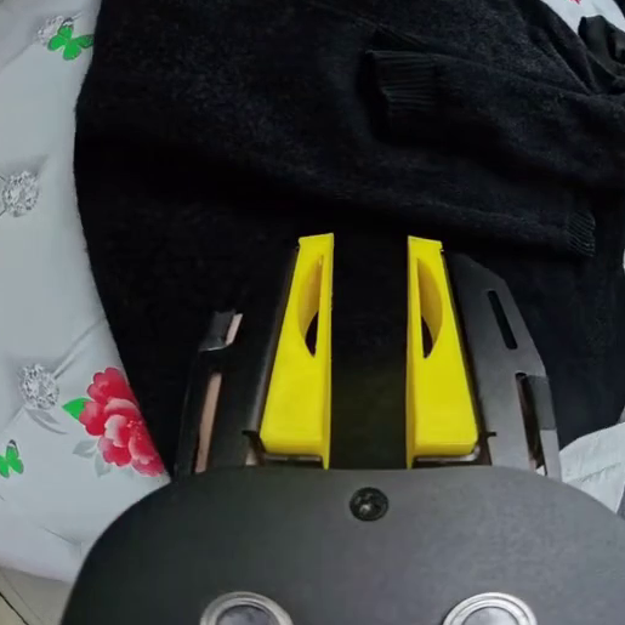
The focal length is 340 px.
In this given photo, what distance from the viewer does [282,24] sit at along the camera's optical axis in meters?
0.201

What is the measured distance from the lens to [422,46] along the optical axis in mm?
231

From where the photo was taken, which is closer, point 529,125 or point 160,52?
point 160,52

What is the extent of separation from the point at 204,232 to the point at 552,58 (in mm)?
443

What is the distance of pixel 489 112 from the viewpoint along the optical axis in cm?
21.9

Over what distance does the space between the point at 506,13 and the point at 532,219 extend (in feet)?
0.909

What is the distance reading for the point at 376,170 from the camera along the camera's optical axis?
0.223 m

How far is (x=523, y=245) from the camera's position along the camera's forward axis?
0.264m

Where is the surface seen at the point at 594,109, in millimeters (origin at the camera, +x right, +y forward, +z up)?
(288, 226, 199)

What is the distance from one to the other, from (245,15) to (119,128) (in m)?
0.129

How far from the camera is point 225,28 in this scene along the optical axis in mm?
187

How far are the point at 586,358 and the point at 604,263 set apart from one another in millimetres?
114

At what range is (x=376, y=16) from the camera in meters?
0.224

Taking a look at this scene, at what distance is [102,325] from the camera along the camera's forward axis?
0.228 metres

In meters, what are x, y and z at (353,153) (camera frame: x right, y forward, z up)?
(0.027, 0.219, 0.111)

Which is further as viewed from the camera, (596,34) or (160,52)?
(596,34)

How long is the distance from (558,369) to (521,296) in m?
0.097

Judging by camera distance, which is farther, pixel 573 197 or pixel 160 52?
pixel 573 197

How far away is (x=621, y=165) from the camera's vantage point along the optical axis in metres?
0.250

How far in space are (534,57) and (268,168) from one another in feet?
1.131

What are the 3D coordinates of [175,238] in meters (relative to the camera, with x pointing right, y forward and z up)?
(-0.087, 0.204, 0.043)
